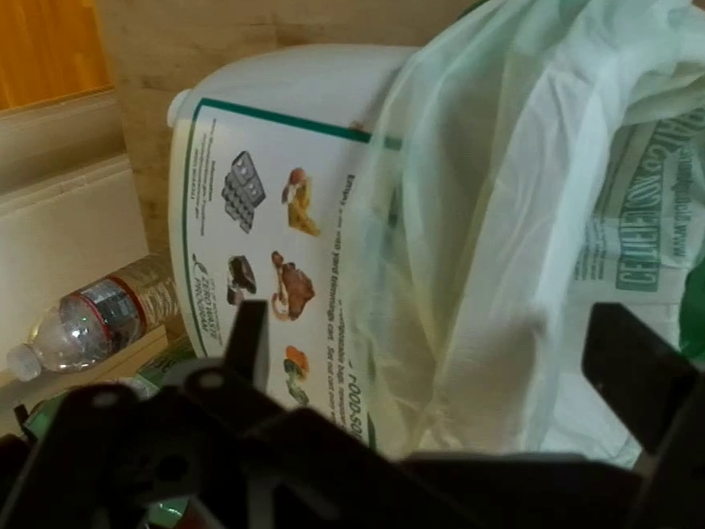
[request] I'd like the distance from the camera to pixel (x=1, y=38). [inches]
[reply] Estimated at 98.7in.
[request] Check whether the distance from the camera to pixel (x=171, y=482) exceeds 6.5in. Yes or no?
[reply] no
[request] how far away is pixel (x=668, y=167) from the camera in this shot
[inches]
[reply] Looks like 11.3in.
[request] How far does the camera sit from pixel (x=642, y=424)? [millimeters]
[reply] Maybe 138mm.
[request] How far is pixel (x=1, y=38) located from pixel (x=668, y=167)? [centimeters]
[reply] ~295.2cm
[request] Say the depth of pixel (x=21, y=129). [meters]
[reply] 1.684m or so.
